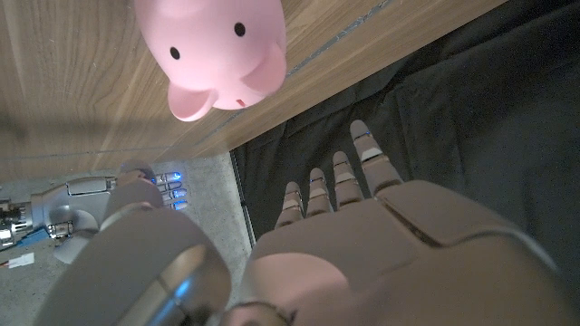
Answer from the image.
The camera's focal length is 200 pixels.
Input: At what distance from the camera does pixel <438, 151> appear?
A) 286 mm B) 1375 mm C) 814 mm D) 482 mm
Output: D)
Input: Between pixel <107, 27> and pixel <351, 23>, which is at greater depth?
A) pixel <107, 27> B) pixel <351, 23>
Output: B)
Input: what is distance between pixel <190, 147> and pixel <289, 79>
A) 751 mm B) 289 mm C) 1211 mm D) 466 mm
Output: D)
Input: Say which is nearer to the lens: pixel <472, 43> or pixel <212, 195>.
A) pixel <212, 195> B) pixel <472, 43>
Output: B)
